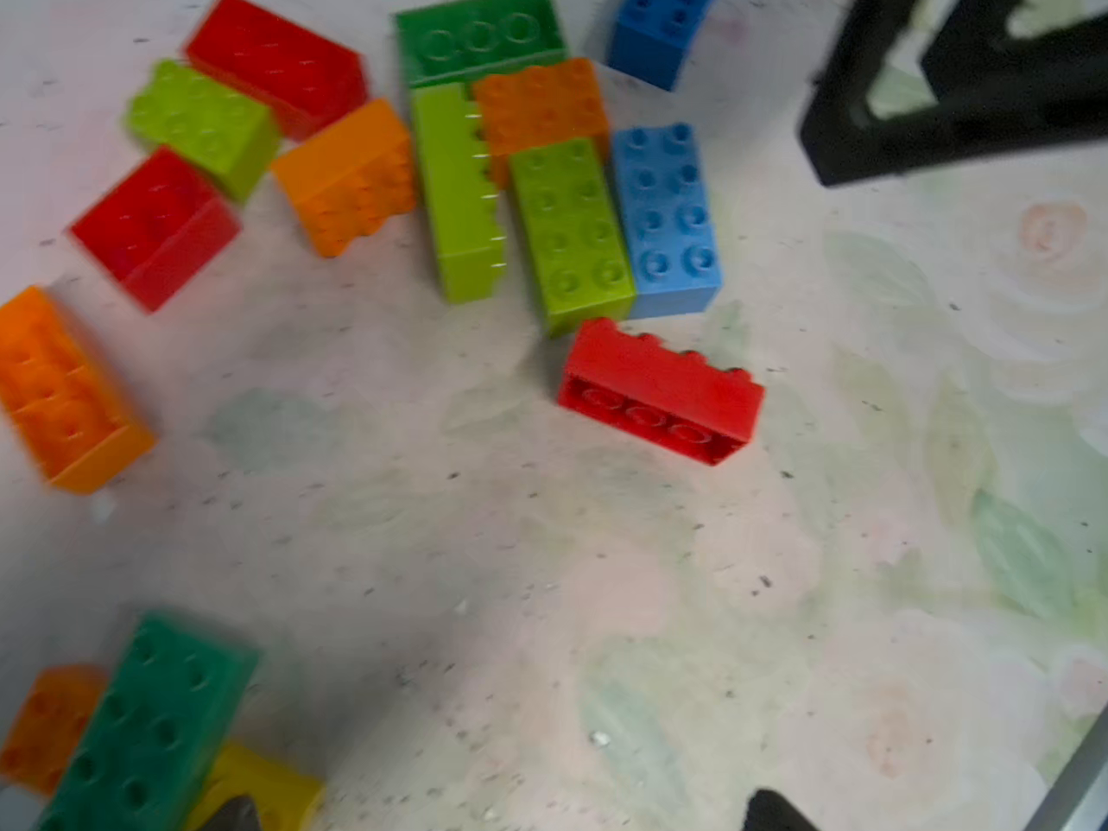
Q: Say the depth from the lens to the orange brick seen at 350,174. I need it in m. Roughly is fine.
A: 0.20m
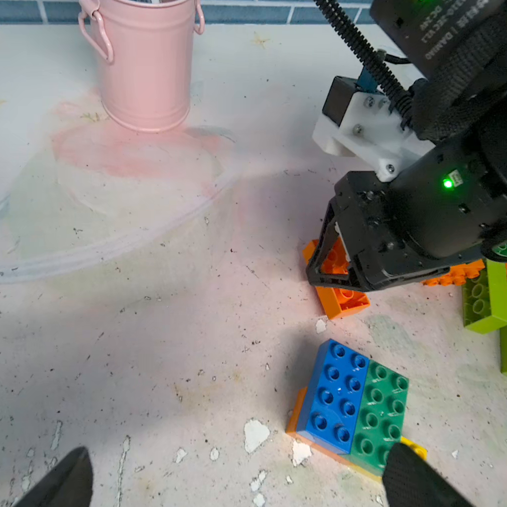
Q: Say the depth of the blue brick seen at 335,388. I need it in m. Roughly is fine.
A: 0.23m
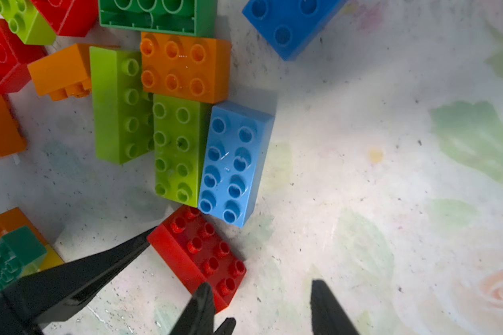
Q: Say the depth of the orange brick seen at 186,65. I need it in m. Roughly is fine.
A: 0.15m
